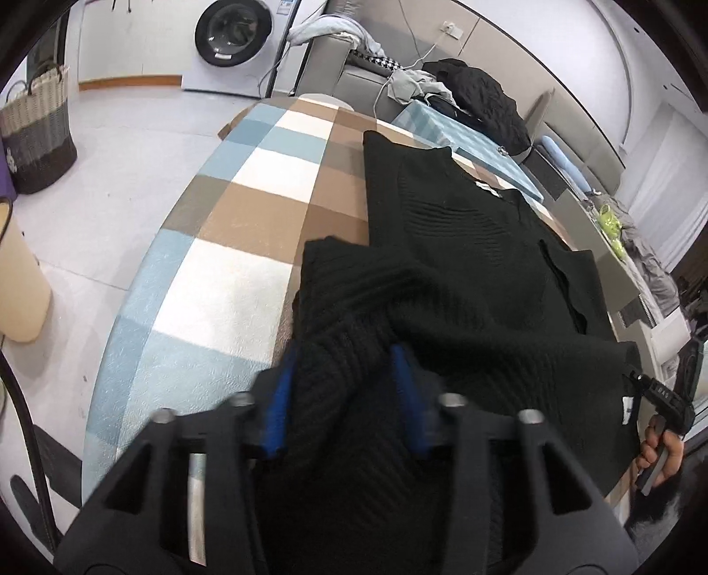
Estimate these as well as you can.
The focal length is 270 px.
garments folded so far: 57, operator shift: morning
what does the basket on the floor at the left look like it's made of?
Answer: woven fiber or rope
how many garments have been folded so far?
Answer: 57 garments
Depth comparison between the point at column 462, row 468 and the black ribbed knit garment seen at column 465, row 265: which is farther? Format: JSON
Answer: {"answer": "black ribbed knit garment seen at column 465, row 265"}
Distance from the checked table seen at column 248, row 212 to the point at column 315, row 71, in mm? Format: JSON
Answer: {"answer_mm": 1461}
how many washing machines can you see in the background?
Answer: there is one washing machine.
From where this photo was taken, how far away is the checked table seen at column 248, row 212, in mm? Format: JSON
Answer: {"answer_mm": 196}
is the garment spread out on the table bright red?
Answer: no, it's black
